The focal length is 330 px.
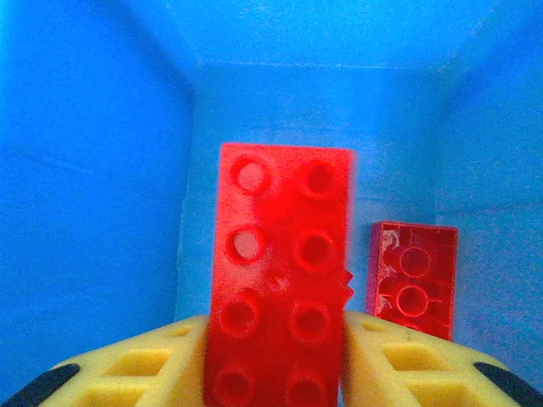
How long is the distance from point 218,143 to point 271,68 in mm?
49

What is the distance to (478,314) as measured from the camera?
0.12 meters

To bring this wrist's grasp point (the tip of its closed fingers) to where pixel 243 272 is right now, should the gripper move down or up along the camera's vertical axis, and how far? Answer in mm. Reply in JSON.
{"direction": "up", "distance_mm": 19}

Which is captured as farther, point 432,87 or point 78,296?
point 432,87

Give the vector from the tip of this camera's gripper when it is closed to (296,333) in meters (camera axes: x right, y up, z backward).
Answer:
(0.004, 0.006, 0.019)

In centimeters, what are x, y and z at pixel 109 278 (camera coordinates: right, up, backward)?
(-5.5, -2.5, -11.1)

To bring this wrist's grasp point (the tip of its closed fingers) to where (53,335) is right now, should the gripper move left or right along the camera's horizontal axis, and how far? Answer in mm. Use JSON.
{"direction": "left", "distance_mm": 59}

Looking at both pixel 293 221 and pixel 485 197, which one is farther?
pixel 485 197

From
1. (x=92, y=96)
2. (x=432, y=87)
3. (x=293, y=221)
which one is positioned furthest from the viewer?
(x=432, y=87)

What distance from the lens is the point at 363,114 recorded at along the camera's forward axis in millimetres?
168

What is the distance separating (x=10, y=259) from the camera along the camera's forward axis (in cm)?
7.3

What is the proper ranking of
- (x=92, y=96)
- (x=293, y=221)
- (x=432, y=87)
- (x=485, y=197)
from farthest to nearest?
(x=432, y=87) → (x=485, y=197) → (x=92, y=96) → (x=293, y=221)

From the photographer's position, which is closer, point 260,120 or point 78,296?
point 78,296

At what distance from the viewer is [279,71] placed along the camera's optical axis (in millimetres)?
174

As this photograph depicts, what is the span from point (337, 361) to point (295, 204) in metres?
0.04

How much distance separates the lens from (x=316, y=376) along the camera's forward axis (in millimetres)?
74

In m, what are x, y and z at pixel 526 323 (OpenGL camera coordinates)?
(0.074, -0.035, -0.096)

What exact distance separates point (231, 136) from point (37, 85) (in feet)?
0.34

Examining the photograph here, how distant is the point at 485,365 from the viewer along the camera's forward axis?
0.202 feet

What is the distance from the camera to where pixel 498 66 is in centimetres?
11.9

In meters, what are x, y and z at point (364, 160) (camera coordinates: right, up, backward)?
(0.046, 0.022, -0.166)

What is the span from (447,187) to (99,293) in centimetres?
14.7

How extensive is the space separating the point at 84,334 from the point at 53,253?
0.097ft

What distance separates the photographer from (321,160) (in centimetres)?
7.6

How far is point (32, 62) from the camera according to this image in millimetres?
76

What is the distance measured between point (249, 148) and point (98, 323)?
78 millimetres

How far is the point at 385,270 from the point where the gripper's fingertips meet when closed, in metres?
0.07
